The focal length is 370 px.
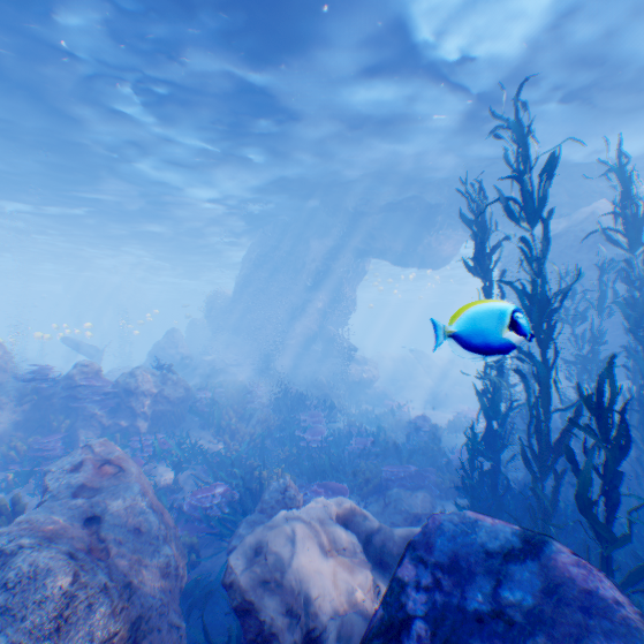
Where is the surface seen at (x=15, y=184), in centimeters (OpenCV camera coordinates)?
(-1704, -762, 2033)

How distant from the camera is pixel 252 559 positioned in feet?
14.3

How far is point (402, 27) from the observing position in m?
9.82

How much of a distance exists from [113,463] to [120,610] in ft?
11.6

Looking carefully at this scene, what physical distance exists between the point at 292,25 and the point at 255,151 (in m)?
6.88

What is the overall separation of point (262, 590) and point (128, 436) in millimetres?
10115

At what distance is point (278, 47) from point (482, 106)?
24.1ft

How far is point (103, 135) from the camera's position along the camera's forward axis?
15.2 meters

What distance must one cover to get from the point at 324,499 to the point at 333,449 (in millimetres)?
7344

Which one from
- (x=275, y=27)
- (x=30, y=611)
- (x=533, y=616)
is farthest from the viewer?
(x=275, y=27)

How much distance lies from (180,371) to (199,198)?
11565mm

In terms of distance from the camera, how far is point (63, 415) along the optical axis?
451 inches

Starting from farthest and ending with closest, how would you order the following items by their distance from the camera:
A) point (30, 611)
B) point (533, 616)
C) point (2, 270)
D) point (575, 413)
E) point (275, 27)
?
point (2, 270)
point (275, 27)
point (575, 413)
point (30, 611)
point (533, 616)

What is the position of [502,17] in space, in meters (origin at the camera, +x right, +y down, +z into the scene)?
(4.65, -7.83, 9.51)

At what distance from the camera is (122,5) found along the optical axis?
9271mm

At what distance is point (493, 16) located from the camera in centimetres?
948

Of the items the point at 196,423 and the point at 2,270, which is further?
the point at 2,270

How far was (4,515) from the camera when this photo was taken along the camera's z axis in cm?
698

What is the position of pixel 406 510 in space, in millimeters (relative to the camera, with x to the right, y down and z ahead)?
(2079, 4677, 9159)

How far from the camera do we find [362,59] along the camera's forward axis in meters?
11.0

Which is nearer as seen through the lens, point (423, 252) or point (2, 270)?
point (423, 252)

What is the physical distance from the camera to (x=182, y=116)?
13.9 metres

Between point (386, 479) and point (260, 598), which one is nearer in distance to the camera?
point (260, 598)
